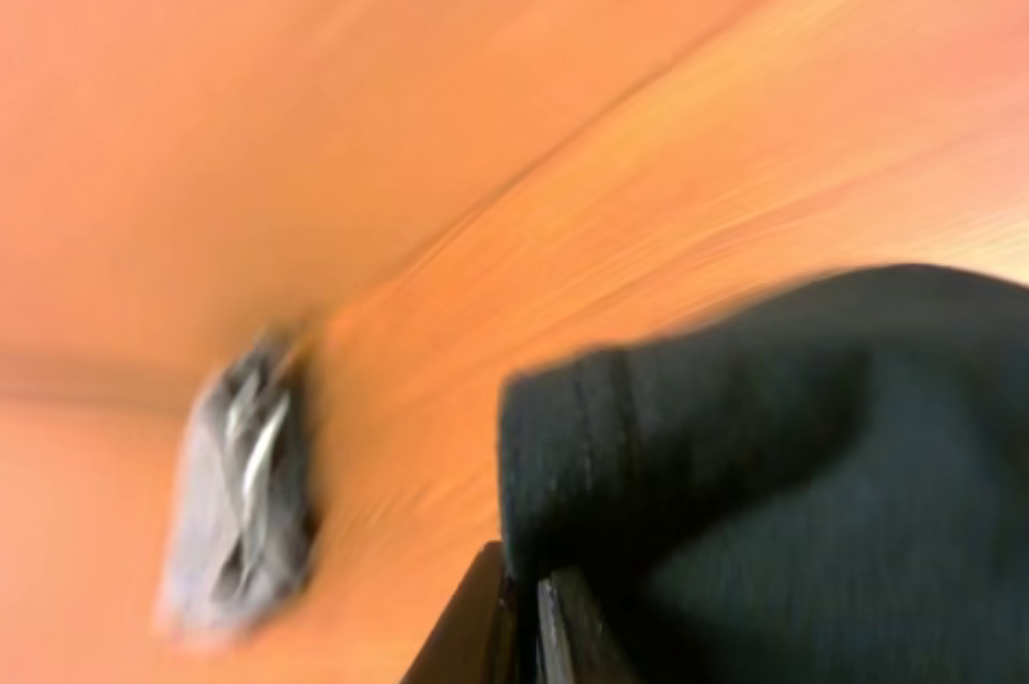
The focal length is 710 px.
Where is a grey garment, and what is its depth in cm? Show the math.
Pixel: (238, 545)
Opposite edges: (224, 640), (269, 336)
Span in the image = √((269 - 224)² + (640 - 336)²) = 307 px
Actual span ≈ 34.1 cm
Depth = focal length · actual span / span in the image = 710 · 34.1 / 307 = 78.9 cm
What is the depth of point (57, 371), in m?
0.948
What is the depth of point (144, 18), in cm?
45.6
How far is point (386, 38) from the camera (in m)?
0.489
